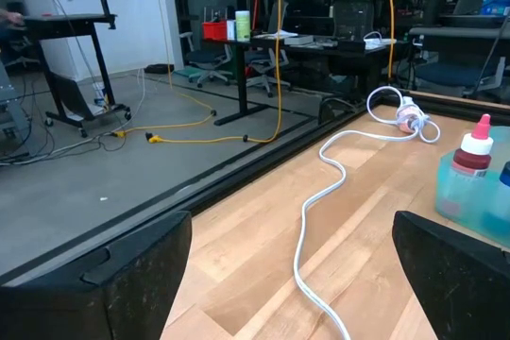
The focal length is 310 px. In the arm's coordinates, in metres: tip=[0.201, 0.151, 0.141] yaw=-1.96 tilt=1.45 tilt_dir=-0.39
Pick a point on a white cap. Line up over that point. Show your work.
White cap: pixel (477, 146)
Where the gripper would land: below the image
Offset right in the image ≈ 0.209 m
Offset up in the image ≈ 0.208 m
Image right, in the arm's axes = (cos(yaw), sin(yaw)) = (cos(-1.96), sin(-1.96)) = (-0.379, -0.925)
Image up, in the arm's axes = (-sin(yaw), cos(yaw)) = (0.925, -0.379)
Move = offset right × image right + offset up × image up = 0.209 × (-0.379, -0.925) + 0.208 × (0.925, -0.379) = (0.113, -0.272) m
New position = tip + move = (0.201, 0.151) + (0.113, -0.272) = (0.314, -0.121) m
Length of the move = √(0.113² + (-0.272)²) = 0.295 m
Lined up before the move (within 0.02 m)? 0.295 ≥ 0.02, so no
